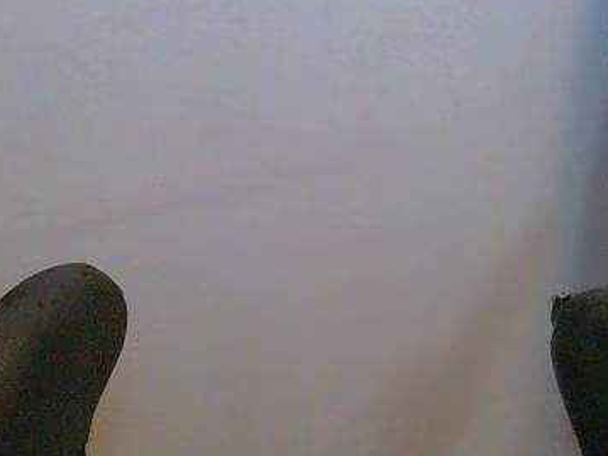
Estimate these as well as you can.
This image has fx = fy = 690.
Could you tell me how far apart point (266, 248) and point (596, 443) really are? Give it in centimetres. Tell me briefly. -> Roughly 47.4 centimetres.
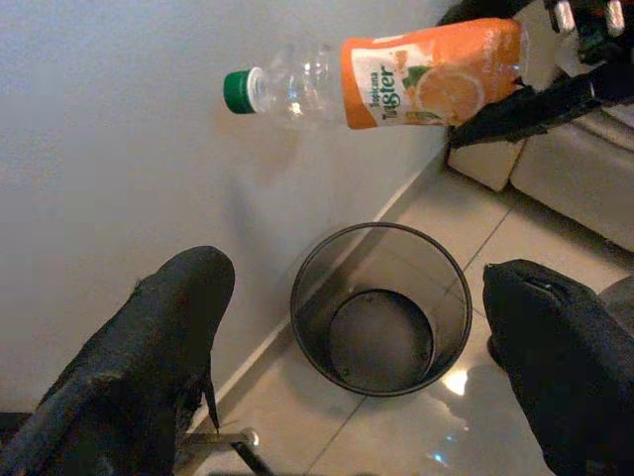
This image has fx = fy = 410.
Could you tell me how far apart point (269, 325) and point (458, 70) really are? Give it in centimetres. Tell me briefly. -> Roughly 57.5 centimetres.
